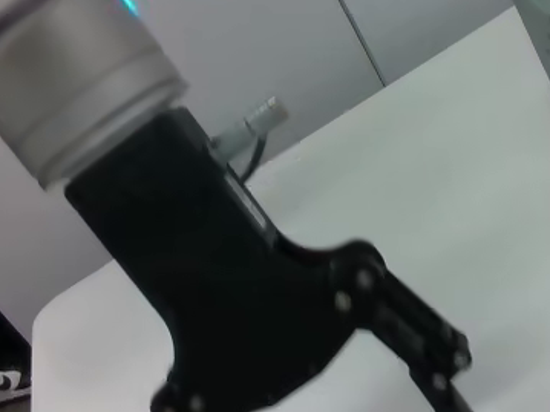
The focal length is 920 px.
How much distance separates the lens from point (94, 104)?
278 mm

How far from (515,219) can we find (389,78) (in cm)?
30.5

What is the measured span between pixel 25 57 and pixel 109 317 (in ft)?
1.381

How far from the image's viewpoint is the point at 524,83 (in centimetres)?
63.5

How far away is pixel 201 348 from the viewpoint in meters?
0.304

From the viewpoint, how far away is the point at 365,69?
78.8cm

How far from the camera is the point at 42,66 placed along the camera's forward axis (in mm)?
275

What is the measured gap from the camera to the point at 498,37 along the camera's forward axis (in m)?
0.715

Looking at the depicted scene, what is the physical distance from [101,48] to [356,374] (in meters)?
0.259

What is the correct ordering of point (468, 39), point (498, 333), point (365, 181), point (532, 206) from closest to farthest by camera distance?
point (498, 333) < point (532, 206) < point (365, 181) < point (468, 39)

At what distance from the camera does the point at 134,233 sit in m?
0.293

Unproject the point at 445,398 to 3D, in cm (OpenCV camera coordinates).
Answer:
(6.3, 7.2, 34.3)

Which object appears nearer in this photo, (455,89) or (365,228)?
(365,228)

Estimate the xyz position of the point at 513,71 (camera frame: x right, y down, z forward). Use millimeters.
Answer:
(172, -97, 657)

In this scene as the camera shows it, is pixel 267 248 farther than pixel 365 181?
No

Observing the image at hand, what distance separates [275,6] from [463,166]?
0.801 feet

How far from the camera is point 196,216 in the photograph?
291mm

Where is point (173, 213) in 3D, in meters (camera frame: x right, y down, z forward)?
(-0.031, 0.002, 0.290)

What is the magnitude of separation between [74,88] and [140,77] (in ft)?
0.063

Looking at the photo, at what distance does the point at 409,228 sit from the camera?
1.849 ft

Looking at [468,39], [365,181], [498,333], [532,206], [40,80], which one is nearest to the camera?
[40,80]

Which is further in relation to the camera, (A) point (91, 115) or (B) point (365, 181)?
(B) point (365, 181)

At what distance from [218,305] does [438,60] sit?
48.8 centimetres
